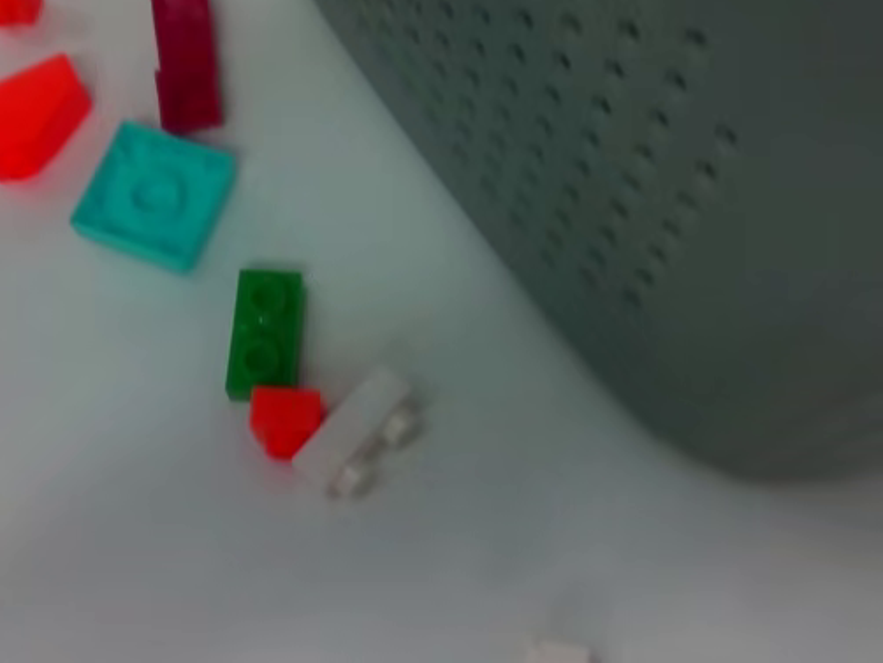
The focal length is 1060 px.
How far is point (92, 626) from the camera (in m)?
0.237
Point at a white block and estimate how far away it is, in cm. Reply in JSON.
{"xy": [356, 435], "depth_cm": 23.8}
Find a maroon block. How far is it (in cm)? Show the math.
Position in the image: (183, 46)
Edge pixels: (156, 50), (218, 45)
Size in the image = sqrt((218 - 156)^2 + (50 - 45)^2) = 62 px
Real size: about 1.6 cm
Depth = focal length * real size / size in the image = 1060 * 1.6 / 62 = 27.4 cm
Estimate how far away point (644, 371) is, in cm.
21.7
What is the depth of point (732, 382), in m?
0.187
